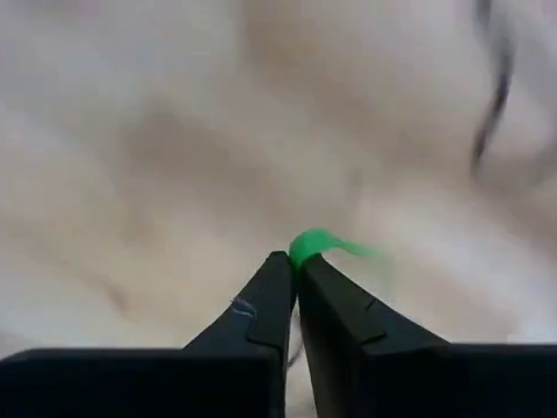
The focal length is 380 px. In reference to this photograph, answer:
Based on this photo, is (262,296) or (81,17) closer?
(262,296)

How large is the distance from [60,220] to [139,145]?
0.160 feet

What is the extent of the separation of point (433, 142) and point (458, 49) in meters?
0.037

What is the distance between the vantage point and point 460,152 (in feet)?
0.541

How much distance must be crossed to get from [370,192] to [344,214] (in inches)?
0.59

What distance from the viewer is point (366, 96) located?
0.153 metres

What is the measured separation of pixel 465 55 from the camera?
0.494 ft

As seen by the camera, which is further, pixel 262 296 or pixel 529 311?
pixel 529 311

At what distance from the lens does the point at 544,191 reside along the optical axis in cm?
17.5

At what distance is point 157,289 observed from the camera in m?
0.175

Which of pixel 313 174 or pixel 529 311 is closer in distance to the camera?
pixel 313 174

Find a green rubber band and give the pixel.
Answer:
(318, 245)

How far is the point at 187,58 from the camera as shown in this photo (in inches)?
5.55

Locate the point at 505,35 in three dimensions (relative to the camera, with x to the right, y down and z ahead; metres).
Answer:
(0.088, -0.068, 0.149)

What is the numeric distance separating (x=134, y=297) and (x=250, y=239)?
62mm

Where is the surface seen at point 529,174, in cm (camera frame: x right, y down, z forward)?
(11.2, -1.5, 17.2)

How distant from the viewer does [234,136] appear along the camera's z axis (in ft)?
0.503

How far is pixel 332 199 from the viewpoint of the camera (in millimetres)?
167
